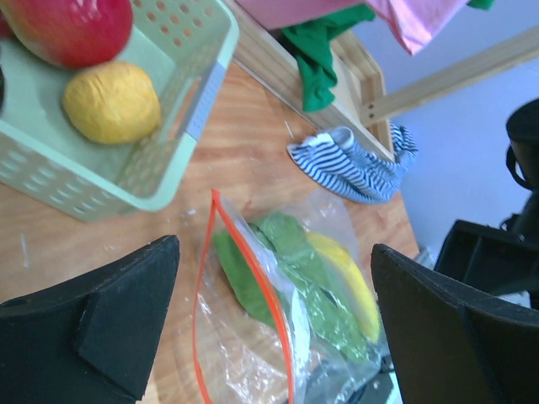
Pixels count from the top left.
Operator: If someone crossed the glossy red fruit @ x=73, y=34 over to the gripper's opposite side, would it move left or right as seen by the camera?
Robot: right
Operator: Does a rightward nudge carry the glossy red fruit @ x=73, y=34 away from the centre or toward the centre of the image?
Robot: toward the centre
